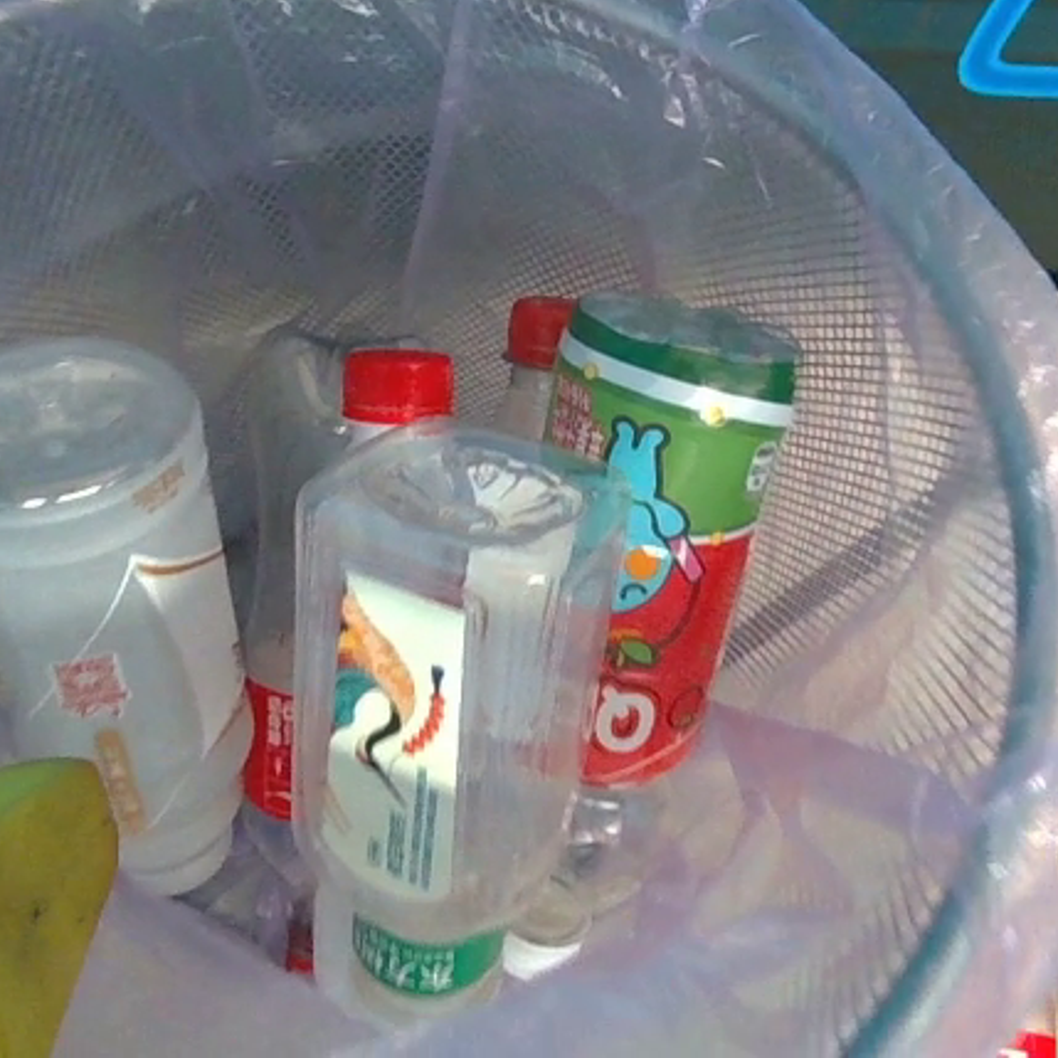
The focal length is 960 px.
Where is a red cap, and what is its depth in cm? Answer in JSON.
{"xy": [393, 385], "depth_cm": 25.6}
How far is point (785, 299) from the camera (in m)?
0.234
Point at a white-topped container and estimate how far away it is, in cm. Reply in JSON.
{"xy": [48, 467], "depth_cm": 21.4}
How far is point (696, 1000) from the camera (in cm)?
15.2
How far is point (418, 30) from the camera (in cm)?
23.0
